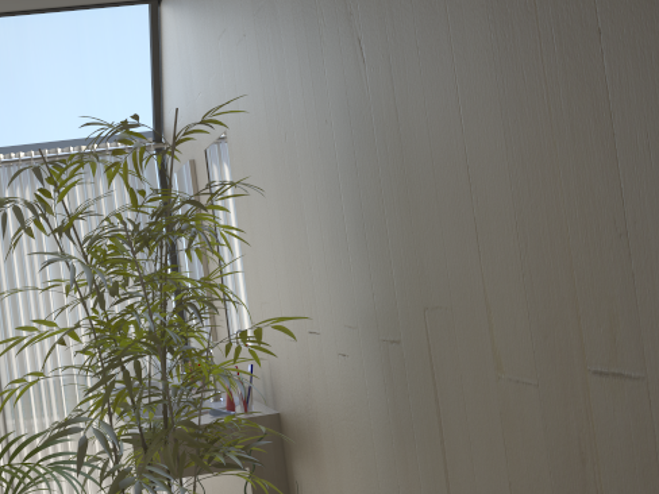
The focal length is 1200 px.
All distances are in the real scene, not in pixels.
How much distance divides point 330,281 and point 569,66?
163cm

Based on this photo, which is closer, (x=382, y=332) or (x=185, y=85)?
(x=382, y=332)

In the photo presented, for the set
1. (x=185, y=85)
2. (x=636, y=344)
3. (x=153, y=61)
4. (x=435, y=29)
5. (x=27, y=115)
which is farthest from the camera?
(x=27, y=115)

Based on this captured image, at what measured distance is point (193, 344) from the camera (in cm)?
658

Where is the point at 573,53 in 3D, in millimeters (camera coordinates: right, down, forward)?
(337, -270, 1692)

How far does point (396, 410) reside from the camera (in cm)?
279

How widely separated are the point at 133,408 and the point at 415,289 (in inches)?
35.7

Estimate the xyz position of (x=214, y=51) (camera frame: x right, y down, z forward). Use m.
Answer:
(-0.45, -0.77, 4.68)

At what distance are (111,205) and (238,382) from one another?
3.72m

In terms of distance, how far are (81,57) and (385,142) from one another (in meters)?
14.7

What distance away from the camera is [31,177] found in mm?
6526

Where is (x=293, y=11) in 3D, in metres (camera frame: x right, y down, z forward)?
(-0.10, -0.65, 3.28)

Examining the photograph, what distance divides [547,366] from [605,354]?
0.21m

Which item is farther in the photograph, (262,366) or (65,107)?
(65,107)

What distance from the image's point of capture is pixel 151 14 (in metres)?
6.21

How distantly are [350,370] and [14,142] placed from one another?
46.7 feet

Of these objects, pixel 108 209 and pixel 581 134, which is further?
pixel 108 209

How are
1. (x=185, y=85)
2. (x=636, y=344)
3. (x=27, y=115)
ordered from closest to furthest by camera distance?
(x=636, y=344), (x=185, y=85), (x=27, y=115)

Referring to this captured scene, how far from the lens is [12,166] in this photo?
6.48 m

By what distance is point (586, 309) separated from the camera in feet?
5.75

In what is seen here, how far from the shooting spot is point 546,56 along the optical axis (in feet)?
5.83

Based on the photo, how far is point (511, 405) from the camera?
82.1 inches

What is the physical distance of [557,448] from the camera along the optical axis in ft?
6.30
